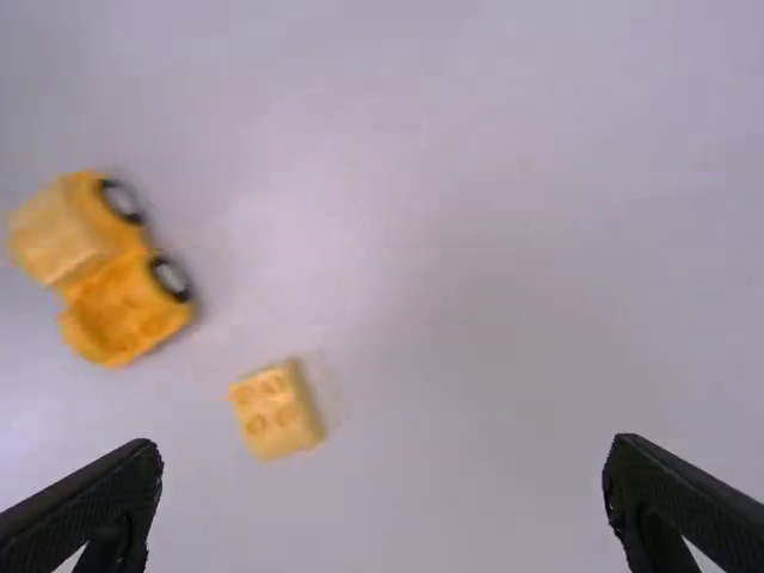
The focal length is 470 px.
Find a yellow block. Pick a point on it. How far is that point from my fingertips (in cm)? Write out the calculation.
Where the fingertips would meet: pixel (386, 463), depth: about 9.5 cm
Yellow block: pixel (271, 400), depth: about 23.3 cm
Forward = object depth - fingertip depth = 23.3 - 9.5 = 13.8 cm
Right of the fingertips: about -5.6 cm
Down from the fingertips: about 1.9 cm
Straight-line distance = sqrt(forward^2 + right^2 + down^2) = sqrt(13.8^2 + (-5.6)^2 + 1.9^2) = 15.0 cm
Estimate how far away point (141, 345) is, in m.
0.236
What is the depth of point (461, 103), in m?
0.238
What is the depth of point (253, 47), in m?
0.244
